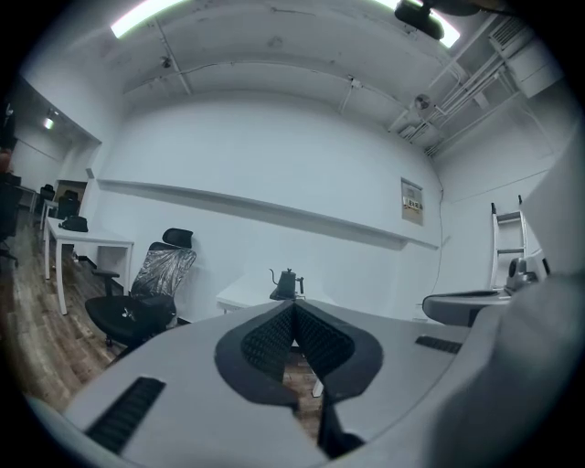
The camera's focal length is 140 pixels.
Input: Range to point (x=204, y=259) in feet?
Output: Roughly 4.0 feet
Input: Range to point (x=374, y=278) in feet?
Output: Roughly 4.5 feet
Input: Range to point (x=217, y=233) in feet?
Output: Roughly 4.2 feet
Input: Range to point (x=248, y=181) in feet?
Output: Roughly 3.9 feet
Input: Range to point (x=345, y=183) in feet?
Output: Roughly 4.2 feet
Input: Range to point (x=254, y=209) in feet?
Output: Roughly 4.4 feet
